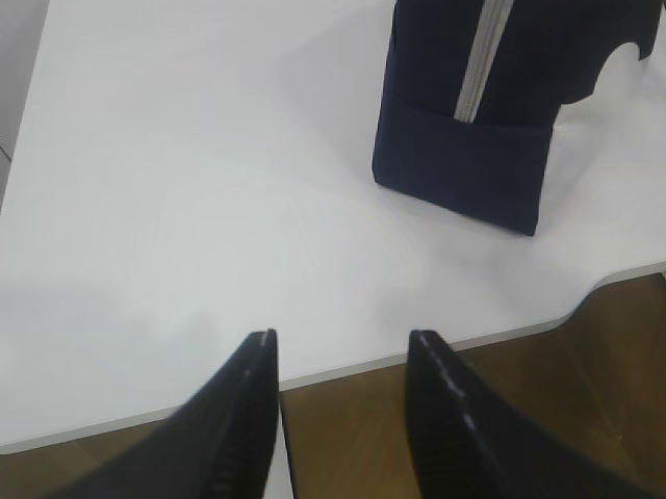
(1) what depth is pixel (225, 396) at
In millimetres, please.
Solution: 87 millimetres
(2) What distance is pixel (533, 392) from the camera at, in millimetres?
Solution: 1142 millimetres
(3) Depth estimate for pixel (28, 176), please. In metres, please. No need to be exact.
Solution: 0.48 metres
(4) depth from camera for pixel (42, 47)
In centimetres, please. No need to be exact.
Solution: 60 centimetres
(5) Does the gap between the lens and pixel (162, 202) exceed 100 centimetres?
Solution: Nope
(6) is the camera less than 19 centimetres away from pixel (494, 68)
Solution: Nope
